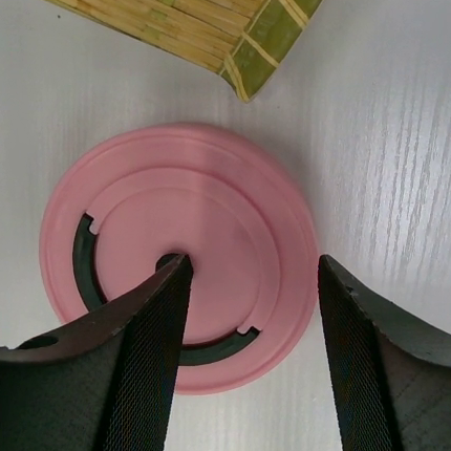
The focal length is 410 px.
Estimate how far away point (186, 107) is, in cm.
17.4
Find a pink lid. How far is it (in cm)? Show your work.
Location: (155, 192)
Opposite edges: (64, 175), (307, 324)
Apparent span = √((307 − 64)² + (324 − 175)²) = 285 px
Actual span ≈ 11.2 cm
Depth = focal length × actual span ÷ apparent span = 410 × 11.2 ÷ 285 = 16.1 cm
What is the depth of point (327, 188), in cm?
17.6
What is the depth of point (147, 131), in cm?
14.8
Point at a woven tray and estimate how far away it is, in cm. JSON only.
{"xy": [228, 11], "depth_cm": 13.9}
